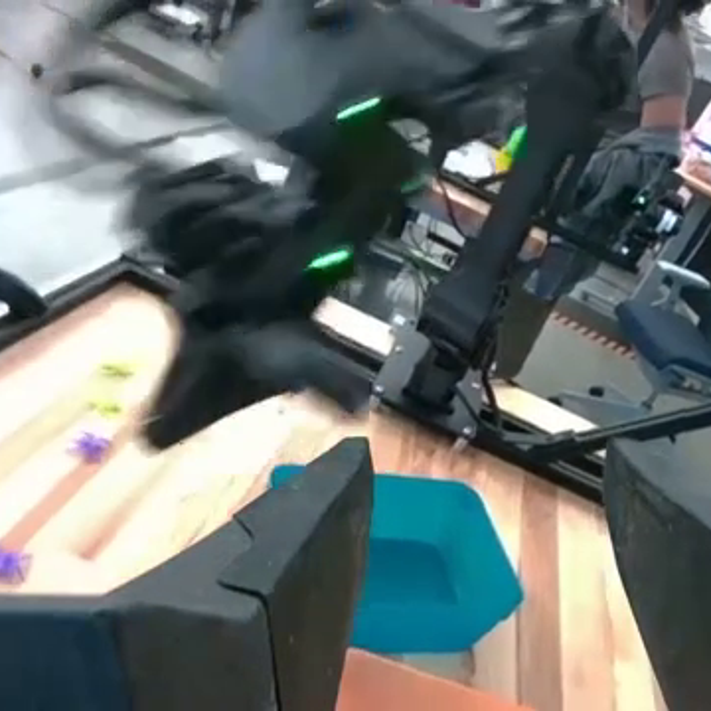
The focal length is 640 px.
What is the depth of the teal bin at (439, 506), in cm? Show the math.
Physical size ≈ 13.9 cm
Opposite edges: (431, 653), (457, 483)
Size in pixels = √((457 − 431)² + (653 − 483)²) = 172 px
Depth = focal length × physical size / size in pixels = 640 × 13.9 / 172 = 51.7 cm
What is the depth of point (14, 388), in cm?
52.0
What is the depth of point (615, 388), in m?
3.249
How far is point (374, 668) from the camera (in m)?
0.379
